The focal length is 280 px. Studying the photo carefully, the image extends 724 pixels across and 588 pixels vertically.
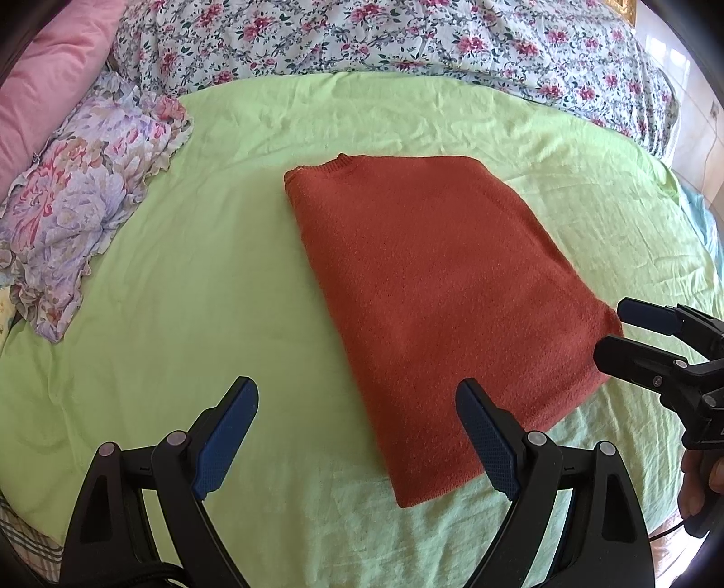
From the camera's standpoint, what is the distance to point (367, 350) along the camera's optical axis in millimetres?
175

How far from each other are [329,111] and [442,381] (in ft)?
1.318

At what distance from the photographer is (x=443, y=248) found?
0.708 feet

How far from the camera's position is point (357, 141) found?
345 millimetres

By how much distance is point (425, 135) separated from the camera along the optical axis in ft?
1.156

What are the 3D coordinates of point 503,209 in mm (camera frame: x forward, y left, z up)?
(241, -147, 94)

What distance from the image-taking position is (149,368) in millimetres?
202

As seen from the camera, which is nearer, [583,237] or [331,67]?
[583,237]

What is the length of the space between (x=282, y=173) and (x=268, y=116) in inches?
5.30

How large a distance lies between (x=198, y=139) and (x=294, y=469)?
472mm

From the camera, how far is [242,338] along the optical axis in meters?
0.219

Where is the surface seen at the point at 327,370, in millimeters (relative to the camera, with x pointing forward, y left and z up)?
(206, 22, -50)

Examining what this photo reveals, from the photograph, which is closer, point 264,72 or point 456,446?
point 456,446

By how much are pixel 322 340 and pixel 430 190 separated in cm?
17.5

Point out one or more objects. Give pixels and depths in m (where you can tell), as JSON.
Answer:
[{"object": "floral quilt", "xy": [407, 40]}, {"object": "rust-orange knit sweater", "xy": [430, 290], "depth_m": 0.197}, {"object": "light green sheet", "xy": [180, 294], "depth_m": 0.240}]

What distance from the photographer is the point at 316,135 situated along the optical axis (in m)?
0.347

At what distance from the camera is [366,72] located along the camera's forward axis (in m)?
0.343

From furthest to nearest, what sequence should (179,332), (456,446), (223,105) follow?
(223,105) → (179,332) → (456,446)
